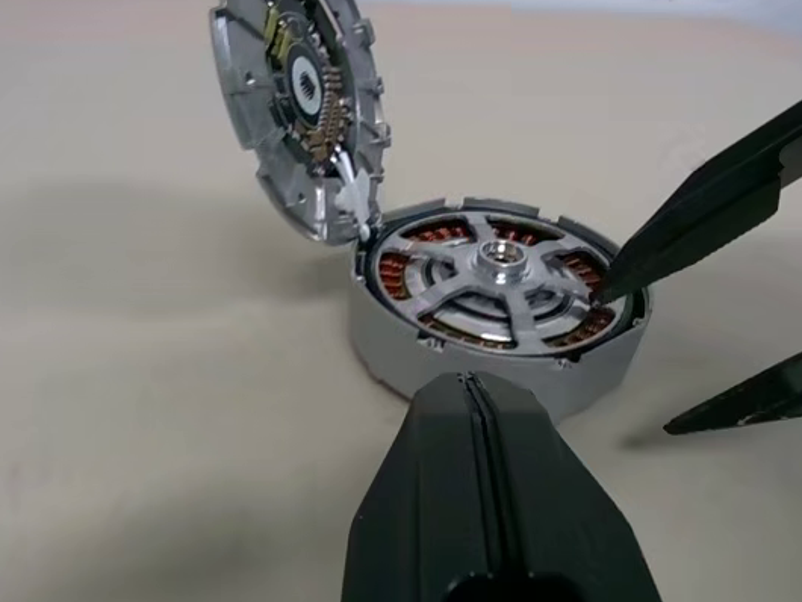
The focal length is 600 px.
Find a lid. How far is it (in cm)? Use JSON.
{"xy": [301, 83], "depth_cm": 16.9}
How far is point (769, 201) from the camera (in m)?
0.154
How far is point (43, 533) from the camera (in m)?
0.133
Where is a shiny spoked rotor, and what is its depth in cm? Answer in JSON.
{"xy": [486, 280], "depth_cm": 18.2}
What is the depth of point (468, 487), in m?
0.066
